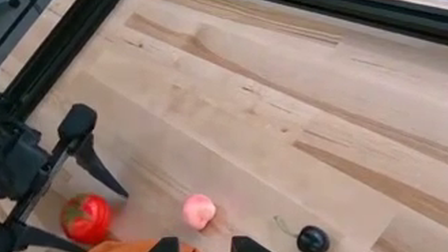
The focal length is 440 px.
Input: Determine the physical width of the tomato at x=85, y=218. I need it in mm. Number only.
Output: 52
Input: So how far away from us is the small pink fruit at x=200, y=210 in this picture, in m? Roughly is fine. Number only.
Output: 0.42
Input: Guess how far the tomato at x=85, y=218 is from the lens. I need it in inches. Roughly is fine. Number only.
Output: 18
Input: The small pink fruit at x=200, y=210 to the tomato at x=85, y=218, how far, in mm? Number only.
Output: 126
